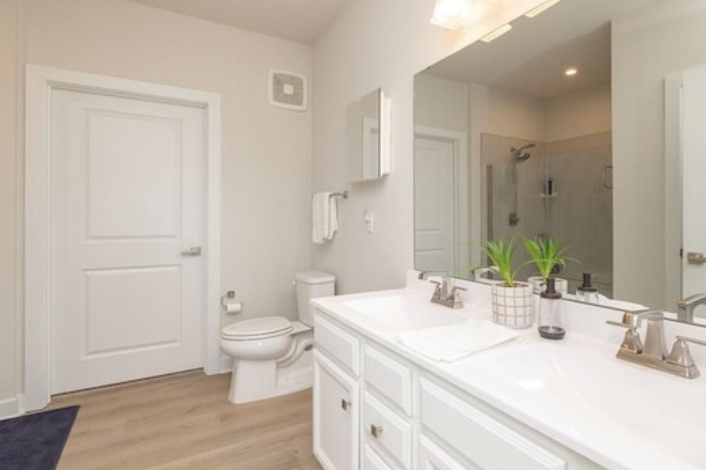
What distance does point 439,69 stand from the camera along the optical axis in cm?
157

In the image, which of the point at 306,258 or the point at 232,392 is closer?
the point at 232,392

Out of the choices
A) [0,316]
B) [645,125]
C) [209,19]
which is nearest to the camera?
[645,125]

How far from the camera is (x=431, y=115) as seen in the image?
1638 mm

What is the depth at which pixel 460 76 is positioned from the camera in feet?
4.87

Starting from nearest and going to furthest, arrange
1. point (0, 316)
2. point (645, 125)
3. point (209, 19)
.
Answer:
point (645, 125) → point (0, 316) → point (209, 19)

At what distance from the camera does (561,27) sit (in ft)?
3.59

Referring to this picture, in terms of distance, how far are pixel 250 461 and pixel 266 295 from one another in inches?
49.8

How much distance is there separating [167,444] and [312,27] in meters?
2.70

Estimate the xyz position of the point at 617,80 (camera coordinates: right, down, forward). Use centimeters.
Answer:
(74, -43, 96)

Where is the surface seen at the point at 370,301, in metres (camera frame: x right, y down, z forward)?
(0.08, 0.28, 1.60)

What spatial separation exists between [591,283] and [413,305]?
69cm

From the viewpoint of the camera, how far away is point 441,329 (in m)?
1.14

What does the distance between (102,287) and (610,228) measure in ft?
9.30

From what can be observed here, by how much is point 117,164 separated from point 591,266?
9.02ft

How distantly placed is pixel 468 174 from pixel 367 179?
684 millimetres

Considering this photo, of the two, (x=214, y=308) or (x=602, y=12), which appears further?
(x=214, y=308)

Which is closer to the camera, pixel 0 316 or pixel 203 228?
pixel 0 316

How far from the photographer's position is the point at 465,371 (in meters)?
0.83

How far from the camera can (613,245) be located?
1011mm

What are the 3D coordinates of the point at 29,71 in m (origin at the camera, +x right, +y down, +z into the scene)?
(-1.86, -0.95, 2.21)

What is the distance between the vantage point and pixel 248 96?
9.05ft

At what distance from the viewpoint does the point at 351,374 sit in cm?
129
